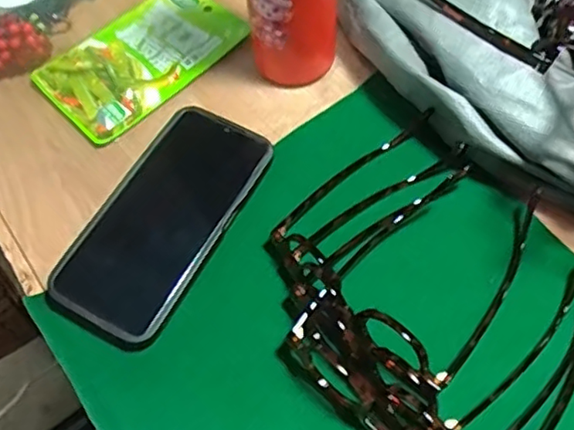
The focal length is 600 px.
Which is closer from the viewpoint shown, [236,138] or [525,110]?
[525,110]

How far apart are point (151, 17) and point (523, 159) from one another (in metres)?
0.319

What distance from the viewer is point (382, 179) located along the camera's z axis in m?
0.419

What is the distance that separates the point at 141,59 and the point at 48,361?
0.550 meters

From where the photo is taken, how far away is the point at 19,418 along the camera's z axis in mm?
884

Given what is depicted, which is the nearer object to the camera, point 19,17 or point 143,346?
point 143,346

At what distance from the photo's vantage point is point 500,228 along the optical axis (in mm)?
390

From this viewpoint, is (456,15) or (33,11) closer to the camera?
(456,15)

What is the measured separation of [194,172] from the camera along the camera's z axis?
1.320ft

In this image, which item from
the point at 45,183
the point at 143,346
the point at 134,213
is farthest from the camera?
the point at 45,183

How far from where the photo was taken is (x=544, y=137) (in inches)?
14.46

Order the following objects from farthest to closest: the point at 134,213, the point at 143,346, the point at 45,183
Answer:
the point at 45,183, the point at 134,213, the point at 143,346

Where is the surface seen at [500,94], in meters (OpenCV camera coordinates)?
(0.133, -0.075, 0.376)

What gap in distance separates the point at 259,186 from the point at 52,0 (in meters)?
0.246

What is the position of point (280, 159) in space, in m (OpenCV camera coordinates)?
(-0.004, -0.039, 0.424)

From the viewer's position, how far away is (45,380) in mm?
856

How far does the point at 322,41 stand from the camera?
0.446 m

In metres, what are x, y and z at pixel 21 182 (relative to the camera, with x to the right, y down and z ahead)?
(-0.199, -0.024, 0.443)

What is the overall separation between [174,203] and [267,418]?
151mm

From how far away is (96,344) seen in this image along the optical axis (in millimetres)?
367

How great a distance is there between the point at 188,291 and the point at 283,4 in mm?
199

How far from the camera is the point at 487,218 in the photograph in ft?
1.298

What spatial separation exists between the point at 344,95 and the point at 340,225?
0.392ft
